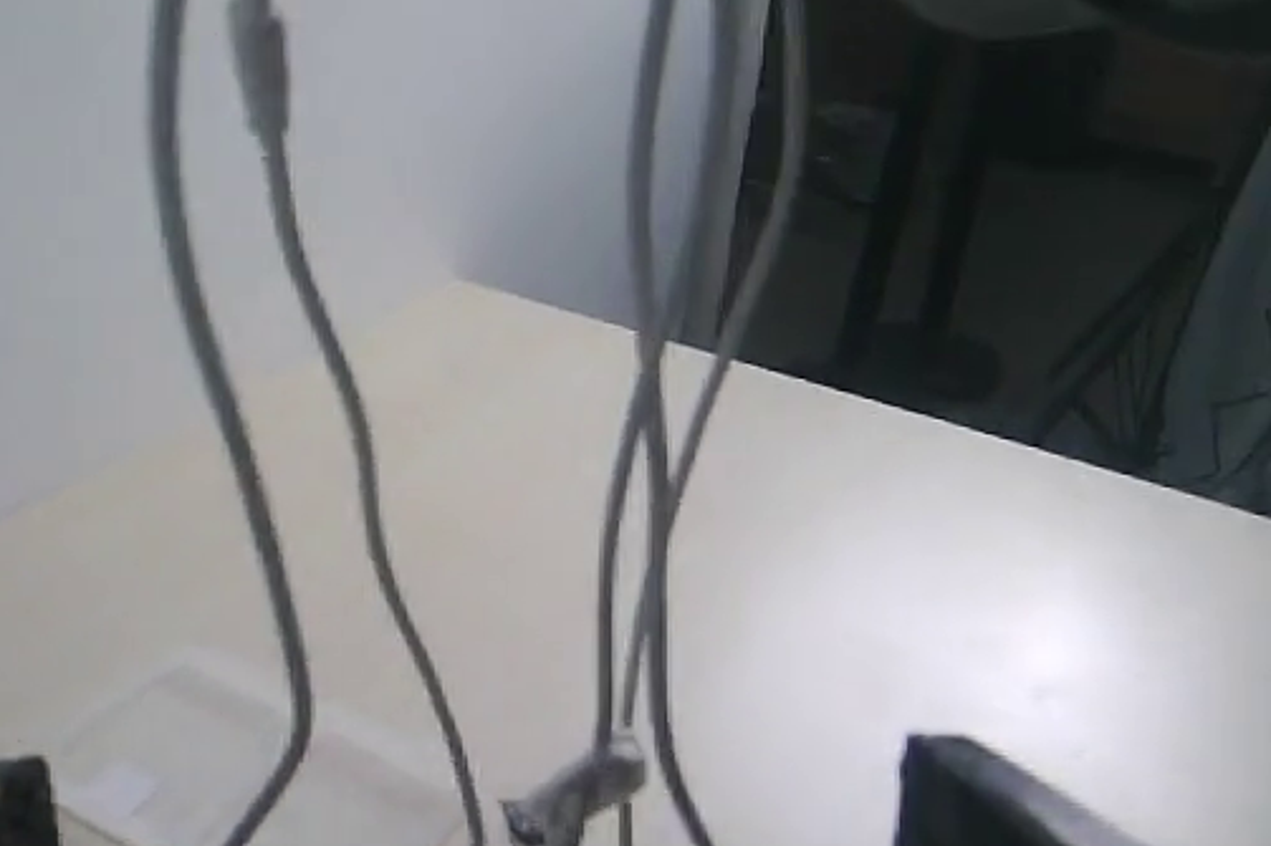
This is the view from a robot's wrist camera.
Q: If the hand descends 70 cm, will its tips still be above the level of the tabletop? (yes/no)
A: no
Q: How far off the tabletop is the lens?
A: 43 cm
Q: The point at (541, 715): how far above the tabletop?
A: 0 cm
